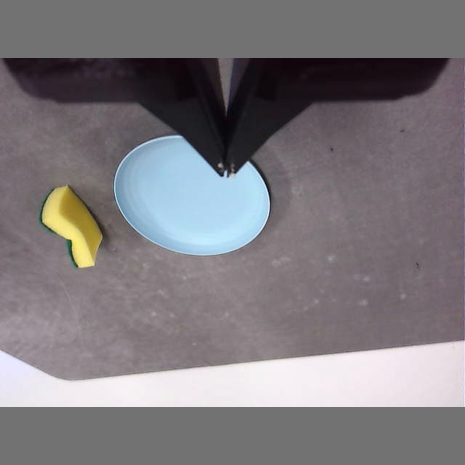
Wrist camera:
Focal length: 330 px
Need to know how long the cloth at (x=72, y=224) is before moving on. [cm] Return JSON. {"result_cm": 10.5}
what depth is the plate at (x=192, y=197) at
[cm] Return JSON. {"result_cm": 44.6}
